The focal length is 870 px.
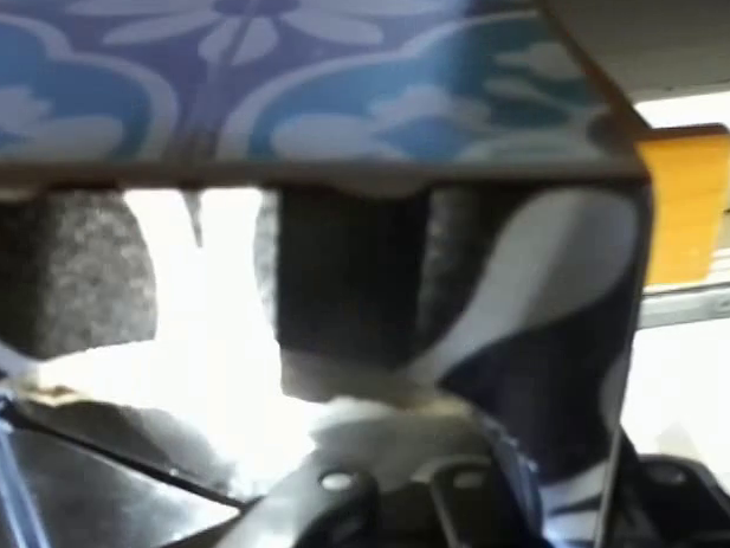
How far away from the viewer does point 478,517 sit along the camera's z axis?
113 mm

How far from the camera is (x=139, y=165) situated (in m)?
0.104

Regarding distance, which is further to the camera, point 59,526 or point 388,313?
point 59,526

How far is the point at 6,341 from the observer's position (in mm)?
116

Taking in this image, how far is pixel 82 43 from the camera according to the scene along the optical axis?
0.146 m

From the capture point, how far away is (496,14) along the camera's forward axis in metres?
0.152

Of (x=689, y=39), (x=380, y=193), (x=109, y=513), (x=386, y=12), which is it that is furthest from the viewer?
(x=689, y=39)

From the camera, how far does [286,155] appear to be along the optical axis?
0.342 feet

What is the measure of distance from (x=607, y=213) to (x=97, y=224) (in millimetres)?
60

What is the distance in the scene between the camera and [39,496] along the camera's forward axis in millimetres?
132

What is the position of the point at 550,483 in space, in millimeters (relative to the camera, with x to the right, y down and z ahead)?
(27, 30, 121)

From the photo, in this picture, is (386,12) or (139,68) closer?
(139,68)

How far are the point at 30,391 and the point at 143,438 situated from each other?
17 mm

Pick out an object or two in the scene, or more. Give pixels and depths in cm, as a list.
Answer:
- tissue box (182, 116): 11.6 cm

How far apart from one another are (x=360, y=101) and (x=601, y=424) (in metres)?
0.055

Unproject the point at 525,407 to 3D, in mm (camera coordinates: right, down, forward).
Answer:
(22, 18, 116)

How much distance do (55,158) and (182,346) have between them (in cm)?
2.8

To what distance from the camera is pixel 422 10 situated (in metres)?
0.156
